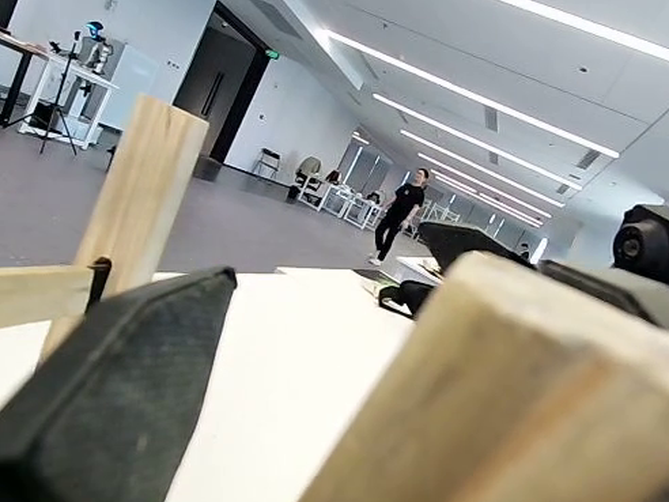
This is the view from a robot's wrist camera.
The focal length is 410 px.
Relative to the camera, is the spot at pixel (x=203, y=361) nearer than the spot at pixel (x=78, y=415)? No
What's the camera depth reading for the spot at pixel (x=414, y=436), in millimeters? It's roughly 56 millimetres from the lens.
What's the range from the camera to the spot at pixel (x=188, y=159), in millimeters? Around 207 millimetres.
